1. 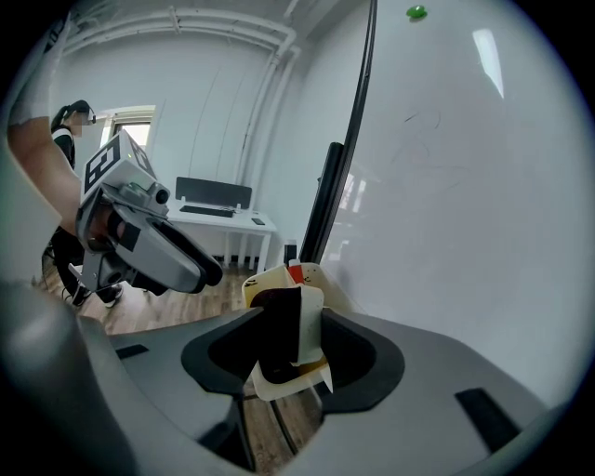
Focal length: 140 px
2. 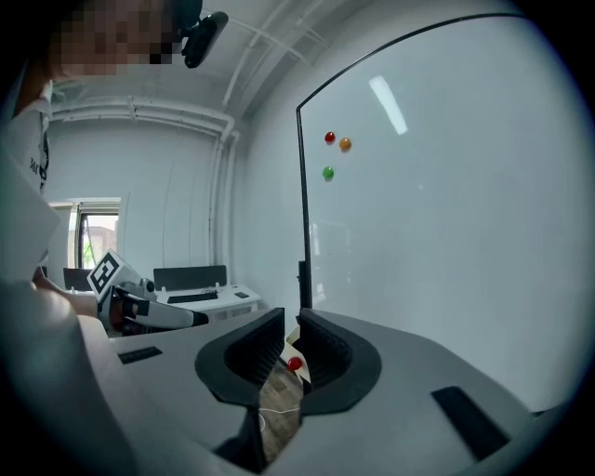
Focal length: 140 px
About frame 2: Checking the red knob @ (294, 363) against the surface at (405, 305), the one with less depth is the surface at (405, 305).
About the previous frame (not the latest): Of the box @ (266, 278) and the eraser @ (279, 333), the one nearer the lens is the eraser.
